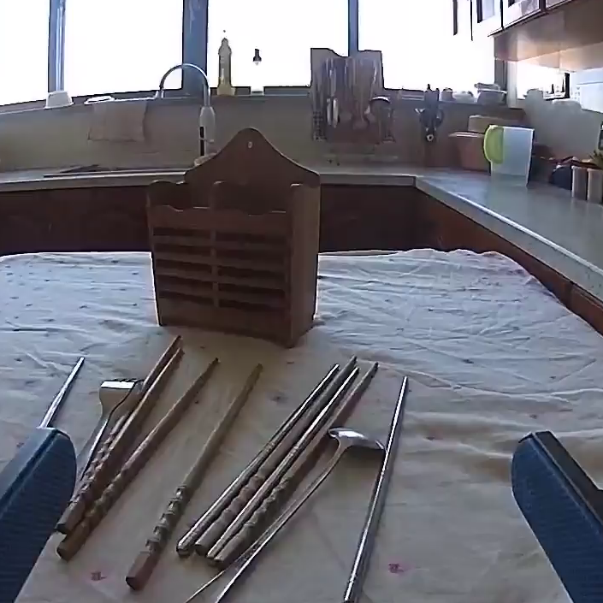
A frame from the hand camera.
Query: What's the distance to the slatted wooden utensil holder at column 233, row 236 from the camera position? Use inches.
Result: Close to 17.9 inches.
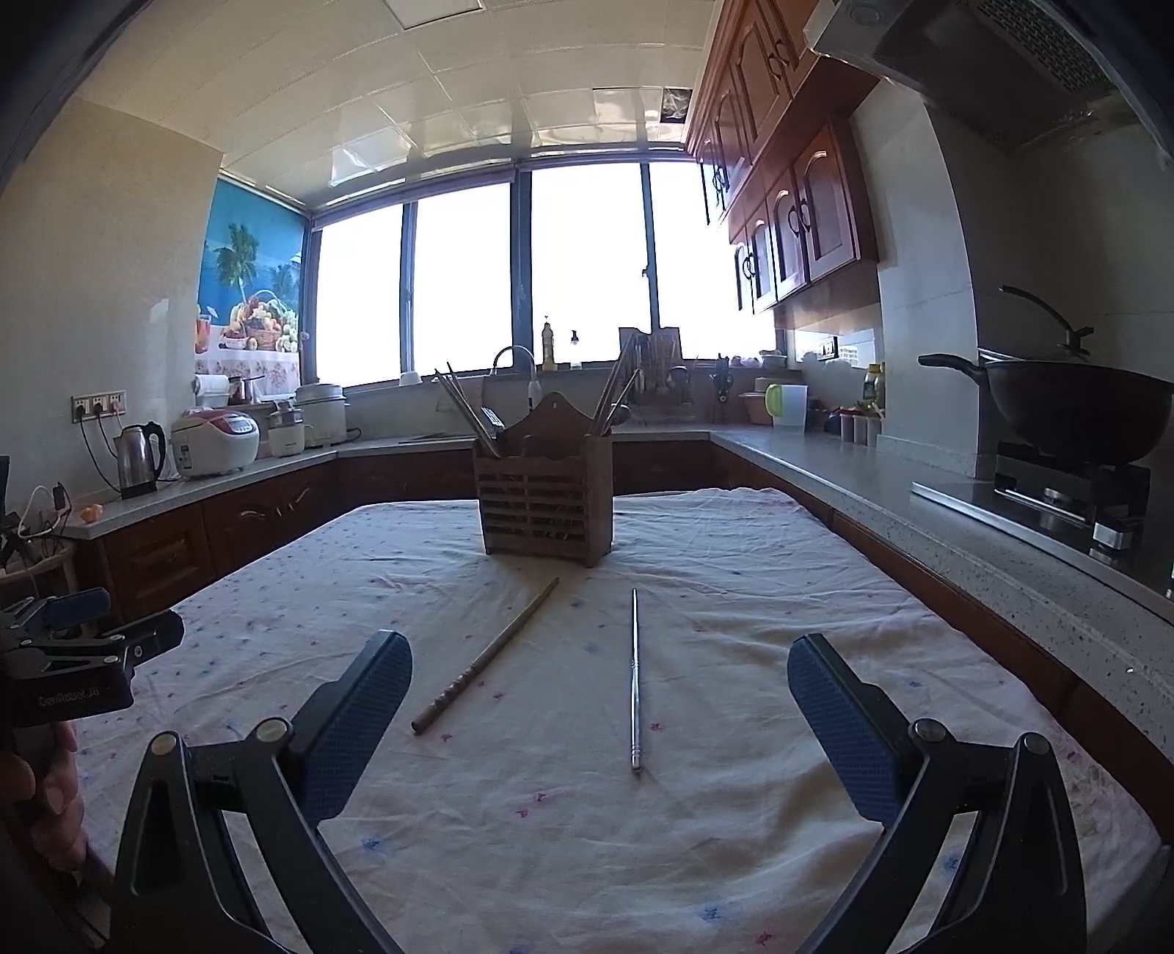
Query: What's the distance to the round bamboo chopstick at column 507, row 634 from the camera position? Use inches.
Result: Close to 13.1 inches.
